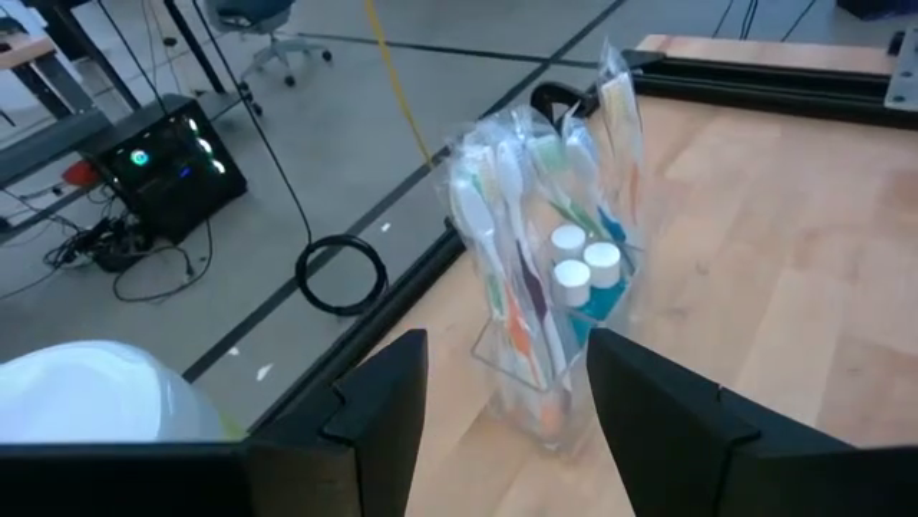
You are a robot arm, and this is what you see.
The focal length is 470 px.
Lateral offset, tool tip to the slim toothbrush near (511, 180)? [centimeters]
Right 1.5 cm
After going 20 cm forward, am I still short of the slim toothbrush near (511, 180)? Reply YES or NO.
NO
